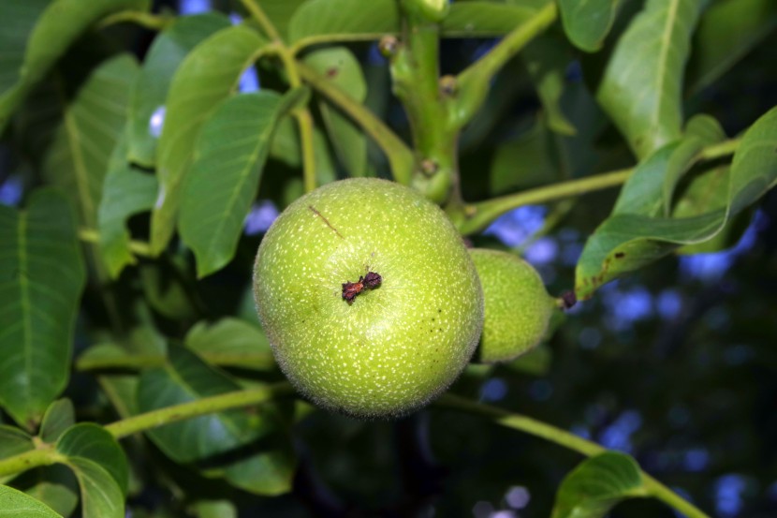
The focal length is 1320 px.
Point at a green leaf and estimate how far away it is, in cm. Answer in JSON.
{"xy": [194, 111], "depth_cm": 30.8}
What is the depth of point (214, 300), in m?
0.347
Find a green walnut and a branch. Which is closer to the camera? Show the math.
Green walnut: pixel (368, 298), depth ≈ 24.3 cm
Branch: pixel (560, 192), depth ≈ 30.5 cm
Depths: 24.3 < 30.5
Closer: green walnut
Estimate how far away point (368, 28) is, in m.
0.317
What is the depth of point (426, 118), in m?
0.292
